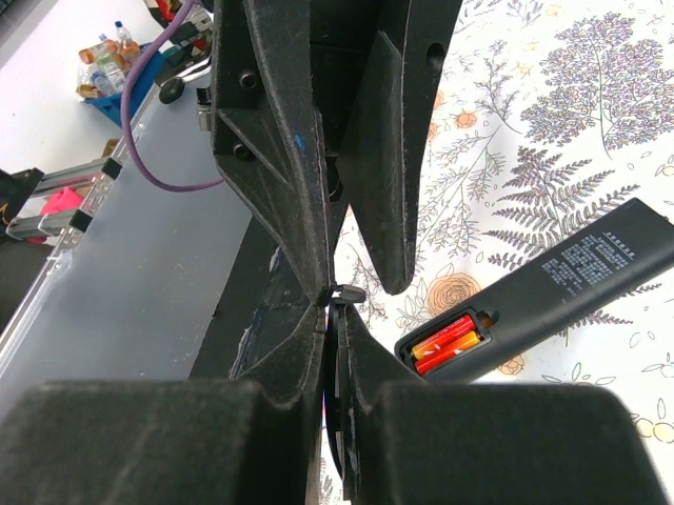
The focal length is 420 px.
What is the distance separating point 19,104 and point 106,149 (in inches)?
15.54

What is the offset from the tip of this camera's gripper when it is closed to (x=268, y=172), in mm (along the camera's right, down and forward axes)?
(-25, -52, 11)

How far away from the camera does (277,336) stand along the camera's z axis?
0.36 meters

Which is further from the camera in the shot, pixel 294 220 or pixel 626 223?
pixel 626 223

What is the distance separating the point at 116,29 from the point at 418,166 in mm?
2629

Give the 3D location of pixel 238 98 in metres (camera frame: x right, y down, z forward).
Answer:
(-0.036, -0.058, 0.150)

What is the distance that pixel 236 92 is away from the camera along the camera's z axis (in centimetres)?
14.8

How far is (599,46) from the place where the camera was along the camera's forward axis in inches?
13.27

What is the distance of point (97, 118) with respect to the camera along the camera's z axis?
209.1 centimetres

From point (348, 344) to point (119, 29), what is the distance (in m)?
2.63

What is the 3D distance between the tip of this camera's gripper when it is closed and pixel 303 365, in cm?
6.2

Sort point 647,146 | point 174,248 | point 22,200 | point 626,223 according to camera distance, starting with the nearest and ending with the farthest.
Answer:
point 626,223 < point 647,146 < point 174,248 < point 22,200

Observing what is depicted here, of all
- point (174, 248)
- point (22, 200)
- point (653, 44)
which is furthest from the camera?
point (22, 200)

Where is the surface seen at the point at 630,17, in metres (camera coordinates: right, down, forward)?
(0.241, -0.198, 0.338)

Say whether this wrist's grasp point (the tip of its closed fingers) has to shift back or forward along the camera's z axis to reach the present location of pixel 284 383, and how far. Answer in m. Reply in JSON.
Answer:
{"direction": "back", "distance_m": 0.072}

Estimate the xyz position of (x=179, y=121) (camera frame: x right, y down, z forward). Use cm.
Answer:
(-26.6, -22.9, 69.3)

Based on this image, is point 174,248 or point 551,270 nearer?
point 551,270

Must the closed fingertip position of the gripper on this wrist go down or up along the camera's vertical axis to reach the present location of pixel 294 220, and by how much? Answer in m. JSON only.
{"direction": "up", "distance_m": 0.032}

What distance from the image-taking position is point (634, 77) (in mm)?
308

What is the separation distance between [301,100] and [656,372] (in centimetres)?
23.0

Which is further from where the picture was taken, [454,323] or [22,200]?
[22,200]

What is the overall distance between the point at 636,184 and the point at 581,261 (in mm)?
74

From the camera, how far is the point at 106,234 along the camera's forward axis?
62.3 cm

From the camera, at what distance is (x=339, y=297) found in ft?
0.43

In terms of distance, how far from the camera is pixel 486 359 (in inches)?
9.80

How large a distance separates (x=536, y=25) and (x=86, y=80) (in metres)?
2.23

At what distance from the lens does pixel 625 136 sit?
28.9 cm
